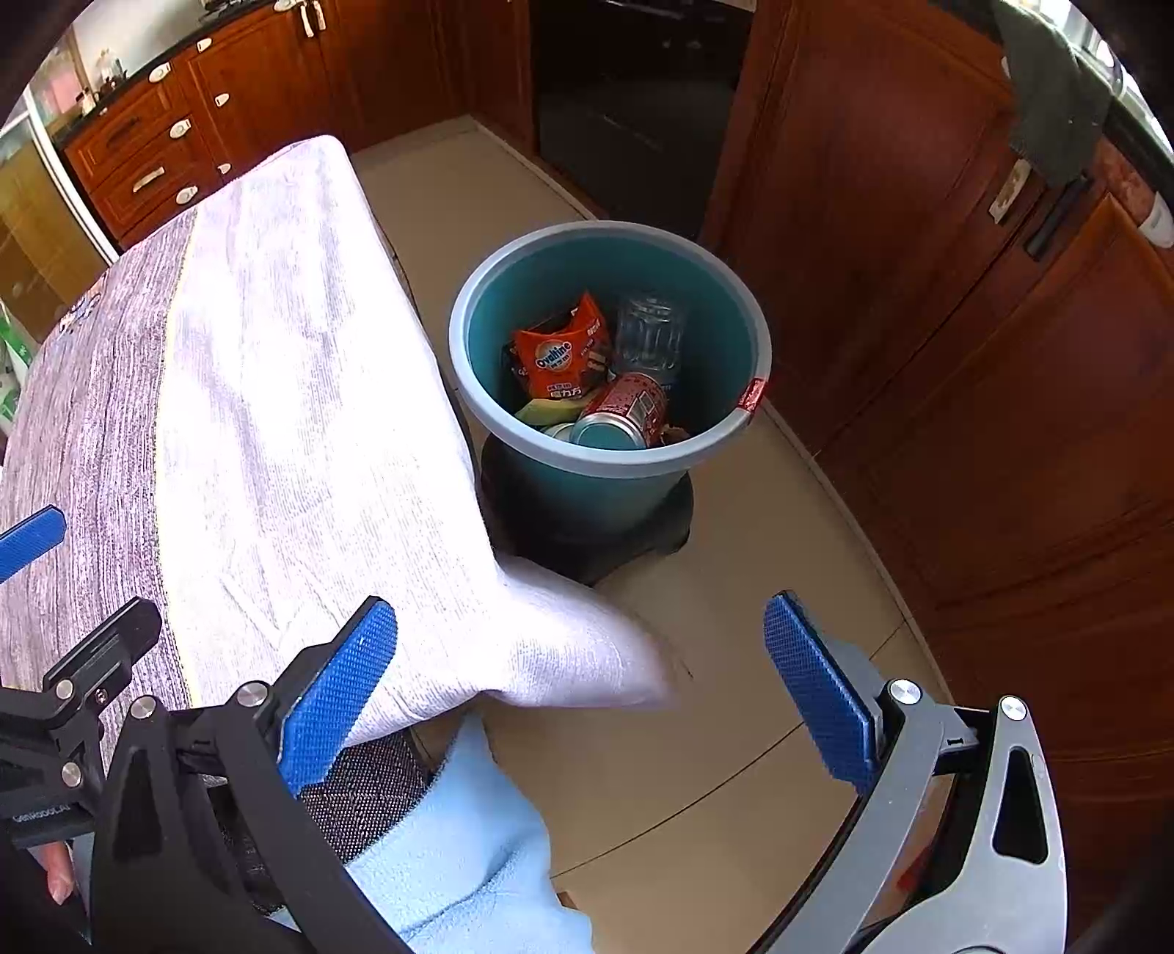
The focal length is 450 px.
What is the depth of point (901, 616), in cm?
61.6
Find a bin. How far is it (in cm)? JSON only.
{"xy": [548, 269], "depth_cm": 36.0}
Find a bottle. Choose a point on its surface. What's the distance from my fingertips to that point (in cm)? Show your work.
Where the fingertips would meet: pixel (583, 598), depth ≈ 12.9 cm
Bottle: pixel (650, 326), depth ≈ 36.5 cm
Ahead = object depth - fingertip depth = 36.5 - 12.9 = 23.6 cm
Right of the fingertips ≈ 5.8 cm
Down from the fingertips ≈ -16.0 cm
Distance = sqrt(ahead^2 + right^2 + down^2) = sqrt(23.6^2 + 5.8^2 + (-16.0)^2) = 29.1 cm
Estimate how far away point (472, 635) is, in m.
0.167
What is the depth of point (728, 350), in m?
0.358
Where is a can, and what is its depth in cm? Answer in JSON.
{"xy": [625, 415], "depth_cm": 30.9}
